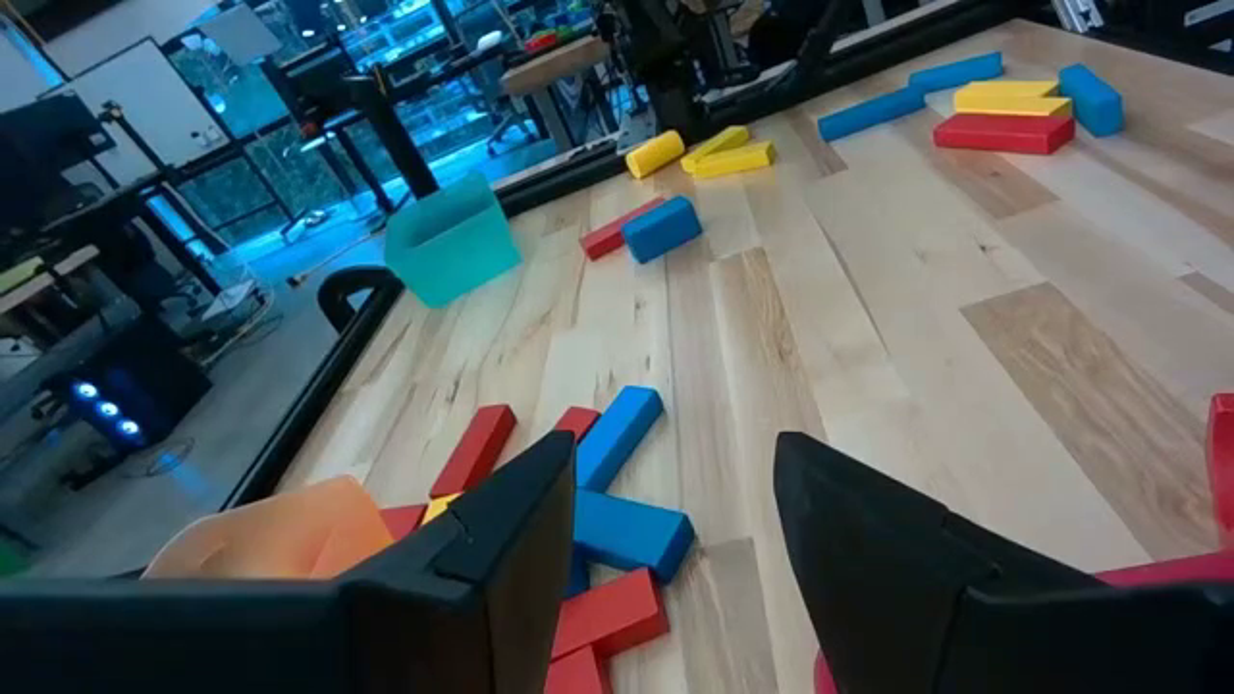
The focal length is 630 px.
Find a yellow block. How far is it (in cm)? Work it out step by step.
Position in the image: (747, 157)
Edge pixels: (694, 171), (774, 150)
Apparent span = √((774 - 694)² + (171 - 150)²) = 83 px
Actual span ≈ 8.3 cm
Distance from the camera = focal length · actual span / apparent span = 630 · 8.3 / 83 = 63.0 cm
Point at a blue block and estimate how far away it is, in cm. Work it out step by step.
Position in the image: (631, 536)
Edge pixels: (622, 567), (638, 504)
Apparent span = √((638 - 622)² + (567 - 504)²) = 65 px
Actual span ≈ 3.1 cm
Distance from the camera = focal length · actual span / apparent span = 630 · 3.1 / 65 = 30.0 cm
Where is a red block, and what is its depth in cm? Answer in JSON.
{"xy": [473, 459], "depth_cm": 38.4}
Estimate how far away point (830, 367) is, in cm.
34.1
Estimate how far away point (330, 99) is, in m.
3.684
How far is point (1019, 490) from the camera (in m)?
0.243
